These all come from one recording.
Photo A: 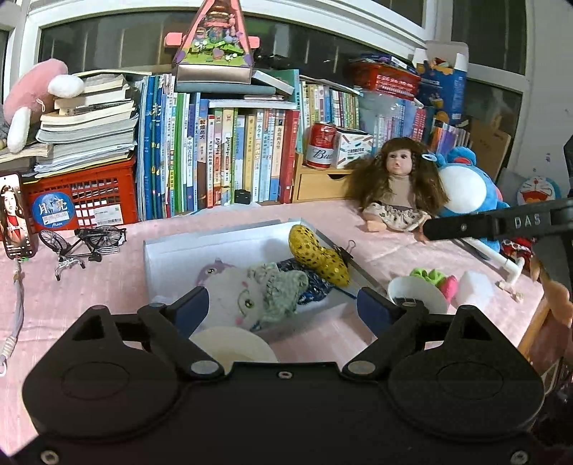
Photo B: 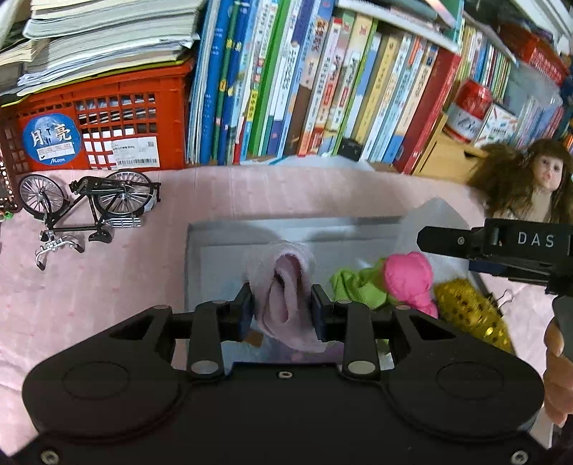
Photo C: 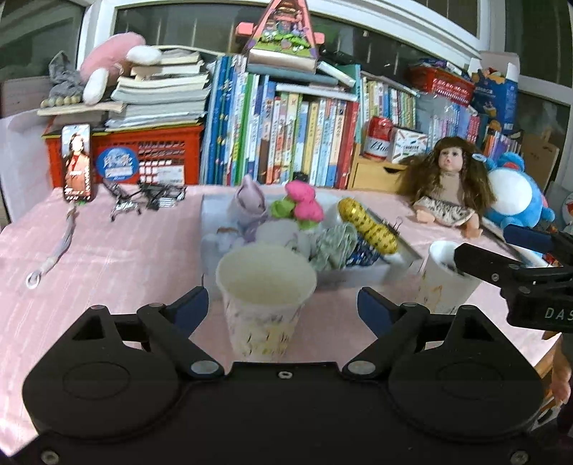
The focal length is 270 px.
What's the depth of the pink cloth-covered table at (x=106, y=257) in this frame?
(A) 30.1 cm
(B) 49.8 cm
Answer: (A)
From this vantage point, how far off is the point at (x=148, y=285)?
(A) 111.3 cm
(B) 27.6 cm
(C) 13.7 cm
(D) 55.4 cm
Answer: (B)
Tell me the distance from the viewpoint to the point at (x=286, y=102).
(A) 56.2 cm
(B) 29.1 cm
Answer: (A)
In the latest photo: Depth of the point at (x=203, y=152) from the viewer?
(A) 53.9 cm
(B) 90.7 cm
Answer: (A)
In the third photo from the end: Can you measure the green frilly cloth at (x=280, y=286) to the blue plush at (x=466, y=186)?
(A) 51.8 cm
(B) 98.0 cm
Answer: (A)
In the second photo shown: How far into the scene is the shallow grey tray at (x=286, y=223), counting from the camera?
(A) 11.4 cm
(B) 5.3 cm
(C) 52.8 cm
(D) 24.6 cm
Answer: (D)
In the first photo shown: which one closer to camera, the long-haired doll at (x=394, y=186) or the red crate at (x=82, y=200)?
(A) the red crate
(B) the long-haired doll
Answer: (A)
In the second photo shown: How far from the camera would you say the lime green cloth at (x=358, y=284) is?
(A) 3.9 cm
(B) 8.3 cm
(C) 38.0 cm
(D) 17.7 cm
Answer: (D)
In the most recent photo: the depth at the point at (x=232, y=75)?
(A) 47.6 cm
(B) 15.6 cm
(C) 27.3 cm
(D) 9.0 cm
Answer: (A)
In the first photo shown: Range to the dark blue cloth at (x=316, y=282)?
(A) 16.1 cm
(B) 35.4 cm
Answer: (B)
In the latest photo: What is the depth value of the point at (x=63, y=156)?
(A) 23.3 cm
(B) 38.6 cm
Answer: (B)
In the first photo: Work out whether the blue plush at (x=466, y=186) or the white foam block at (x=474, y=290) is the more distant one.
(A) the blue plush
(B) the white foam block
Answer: (A)
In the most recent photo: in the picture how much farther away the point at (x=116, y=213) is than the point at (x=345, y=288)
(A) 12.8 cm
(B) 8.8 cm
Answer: (B)
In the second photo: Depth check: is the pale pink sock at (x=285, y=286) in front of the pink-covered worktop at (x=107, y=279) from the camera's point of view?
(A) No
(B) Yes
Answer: (B)
